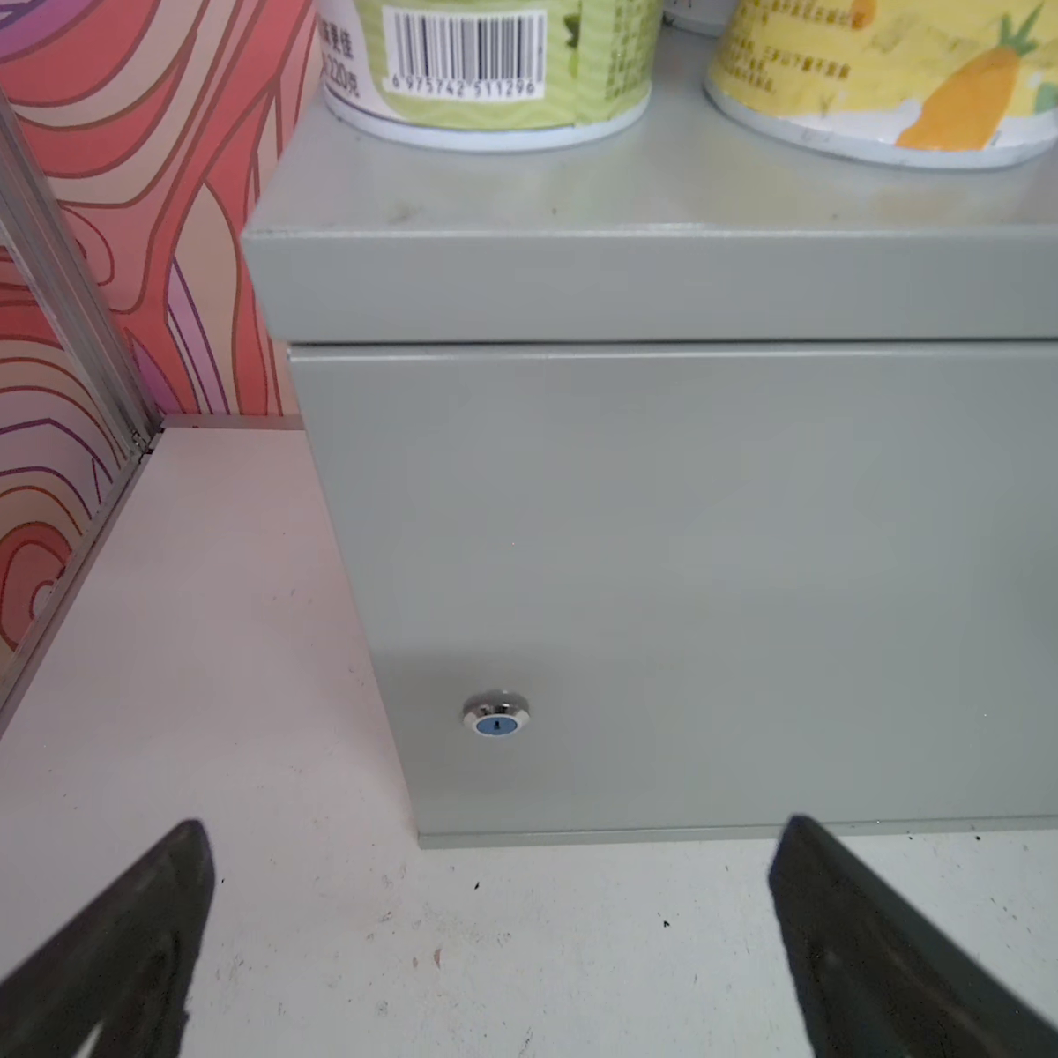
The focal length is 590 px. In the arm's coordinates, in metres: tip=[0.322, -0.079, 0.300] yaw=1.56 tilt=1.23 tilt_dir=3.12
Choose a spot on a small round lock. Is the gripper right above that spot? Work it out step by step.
Small round lock: at (496, 715)
Going straight down, the gripper lands at: (465, 1047)
Offset right in the image ≈ 0.008 m
Offset up in the image ≈ 0.076 m
Image right, in the arm's axes = (cos(yaw), sin(yaw)) = (cos(1.56), sin(1.56)) = (0.011, 1.000)
Image up, in the arm's axes = (-sin(yaw), cos(yaw)) = (-1.000, 0.011)
Move = offset right × image right + offset up × image up = 0.008 × (0.011, 1.000) + 0.076 × (-1.000, 0.011) = (-0.076, 0.009) m
New position = tip + move = (0.322, -0.079) + (-0.076, 0.009) = (0.246, -0.070) m
Length of the move = √((-0.076)² + 0.009²) = 0.077 m
Lined up (within 0.02 m)? 0.077 ≥ 0.02, so no
